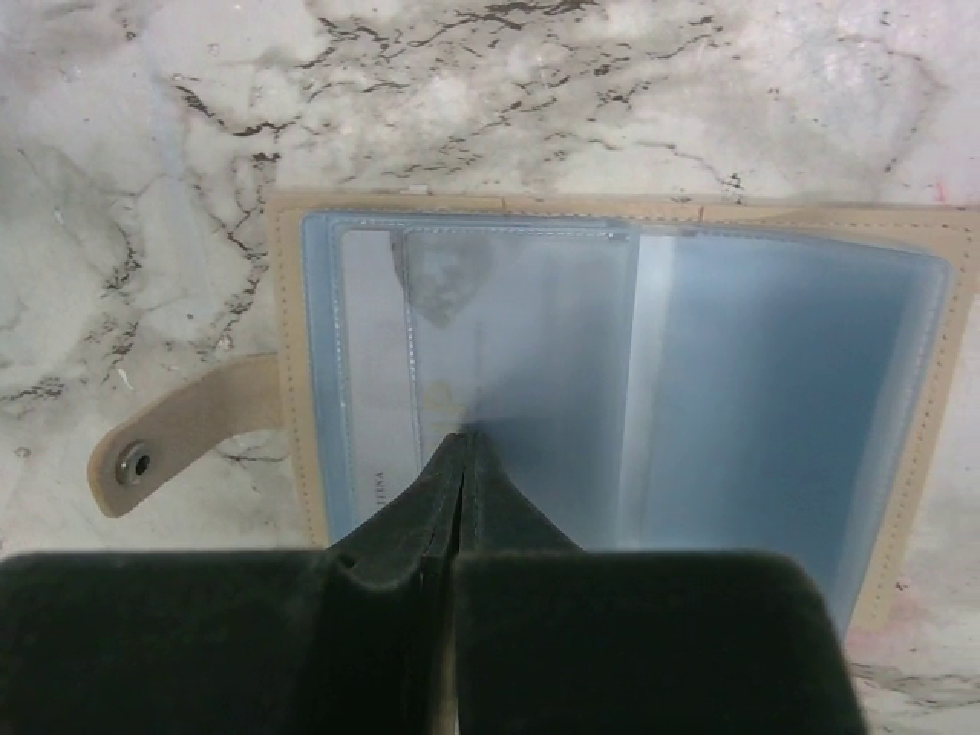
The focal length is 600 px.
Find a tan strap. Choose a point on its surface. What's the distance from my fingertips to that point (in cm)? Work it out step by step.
Where the fingertips would meet: pixel (469, 450), depth ≈ 14.9 cm
Tan strap: pixel (233, 398), depth ≈ 15.9 cm
Forward = object depth - fingertip depth = 15.9 - 14.9 = 1.0 cm
Right of the fingertips ≈ -6.3 cm
Down from the fingertips ≈ -1.2 cm
Distance = √(forward² + right² + down²) = √(1.0² + (-6.3)² + (-1.2)²) = 6.5 cm
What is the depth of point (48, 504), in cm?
19.5
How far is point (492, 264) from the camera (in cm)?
13.9
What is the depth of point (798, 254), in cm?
12.9
